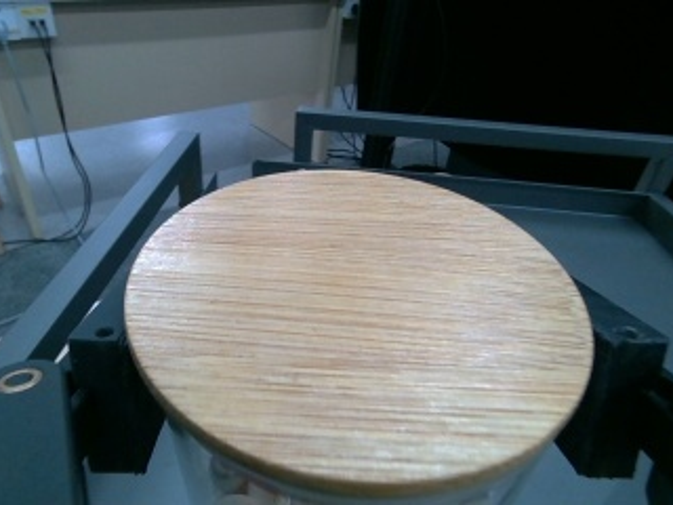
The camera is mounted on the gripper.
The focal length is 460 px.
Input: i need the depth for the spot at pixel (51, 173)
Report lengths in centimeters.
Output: 173.6 centimeters.
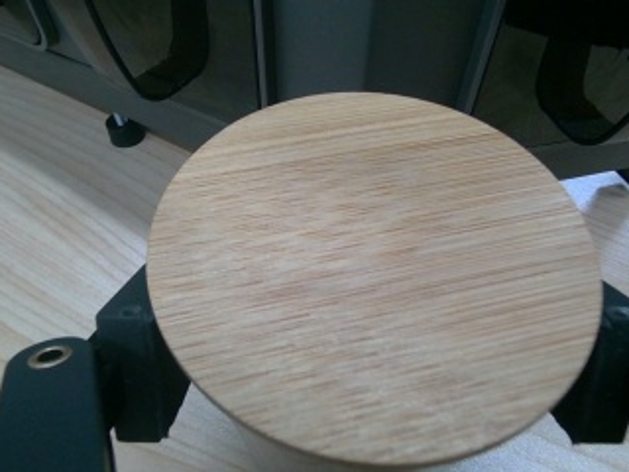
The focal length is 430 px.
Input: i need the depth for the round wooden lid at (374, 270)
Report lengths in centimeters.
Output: 5.9 centimeters.
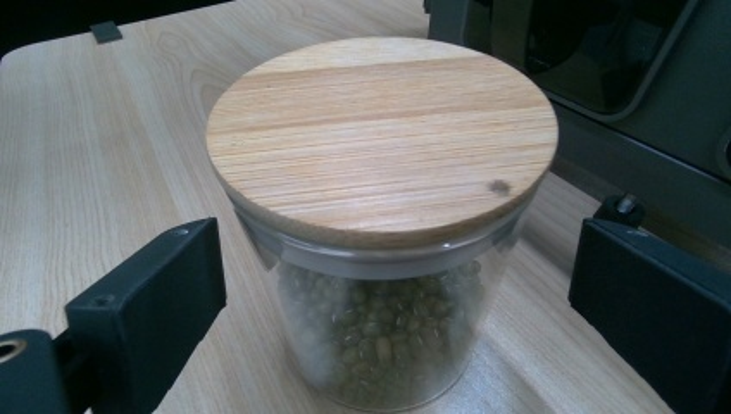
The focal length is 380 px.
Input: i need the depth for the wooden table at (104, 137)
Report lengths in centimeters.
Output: 26.2 centimeters.
